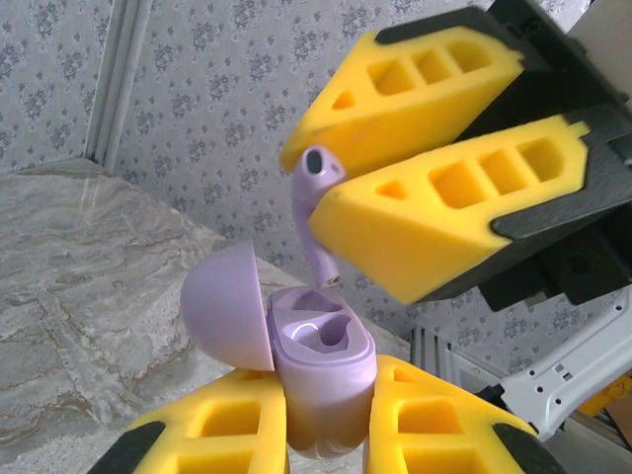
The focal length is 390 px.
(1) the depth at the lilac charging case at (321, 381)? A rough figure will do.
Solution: about 3 in
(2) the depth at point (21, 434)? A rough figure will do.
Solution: about 13 in
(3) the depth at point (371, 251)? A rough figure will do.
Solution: about 3 in
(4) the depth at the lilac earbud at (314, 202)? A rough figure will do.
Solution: about 3 in
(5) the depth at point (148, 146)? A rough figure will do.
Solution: about 30 in
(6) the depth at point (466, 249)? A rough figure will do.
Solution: about 3 in
